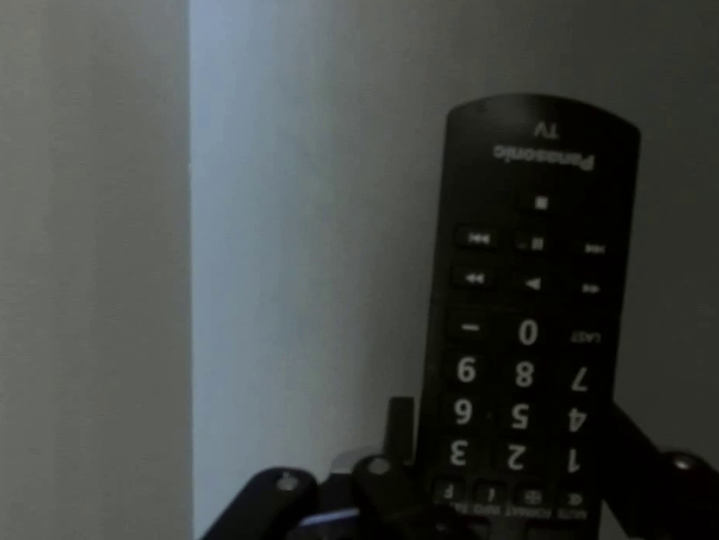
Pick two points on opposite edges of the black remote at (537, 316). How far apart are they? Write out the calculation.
True size: about 4.6 cm
Edge pixels: (429, 305), (619, 325)
Apparent size = sqrt((619 - 429)^2 + (325 - 305)^2) = 191 px
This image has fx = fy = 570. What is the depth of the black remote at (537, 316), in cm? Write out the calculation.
Depth = focal length * true size / apparent size = 570 * 4.6 / 191 = 13.7 cm
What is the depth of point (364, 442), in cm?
11.9
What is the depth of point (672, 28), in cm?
19.6
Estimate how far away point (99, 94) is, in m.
0.195
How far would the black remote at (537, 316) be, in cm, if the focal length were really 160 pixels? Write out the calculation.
Depth = focal length * true size / apparent size = 160 * 4.6 / 191 = 3.9 cm
